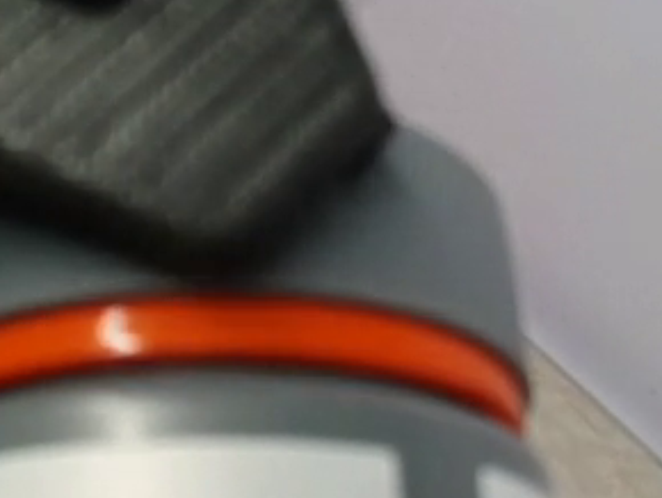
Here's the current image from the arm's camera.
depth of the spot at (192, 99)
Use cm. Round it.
6

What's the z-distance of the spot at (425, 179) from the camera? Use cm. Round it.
8

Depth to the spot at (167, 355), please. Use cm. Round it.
6

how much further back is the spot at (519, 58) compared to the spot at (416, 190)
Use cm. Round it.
67

